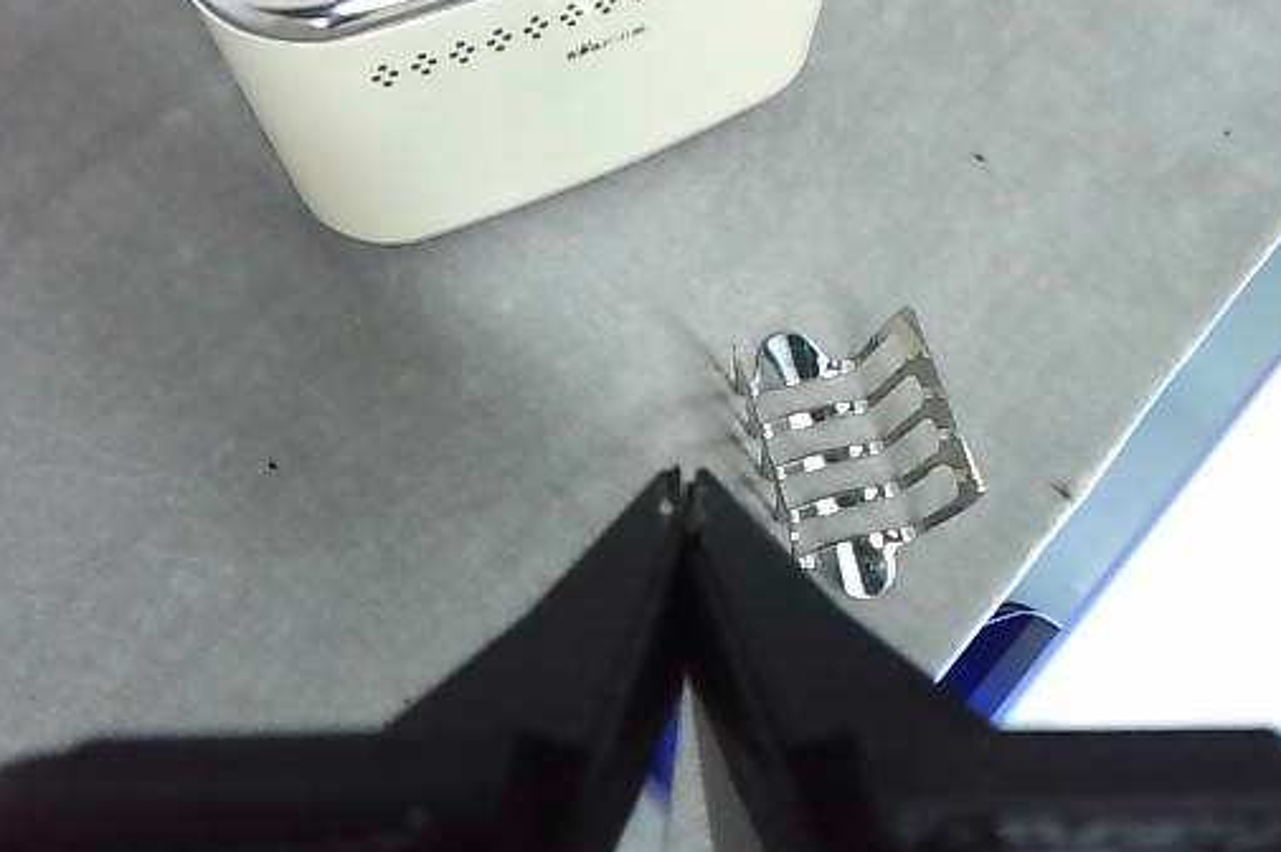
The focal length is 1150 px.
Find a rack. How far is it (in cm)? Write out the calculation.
Position in the image: (856, 455)
Edges: (815, 344), (899, 551)
Size in the image = sqrt((899 - 815)**2 + (551 - 344)**2) = 223 px
True size ~ 9.4 cm
Depth = focal length * true size / size in the image = 1150 * 9.4 / 223 = 48.5 cm
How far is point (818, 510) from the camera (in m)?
0.48
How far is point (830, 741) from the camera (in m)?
0.06
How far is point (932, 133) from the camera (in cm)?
55.9
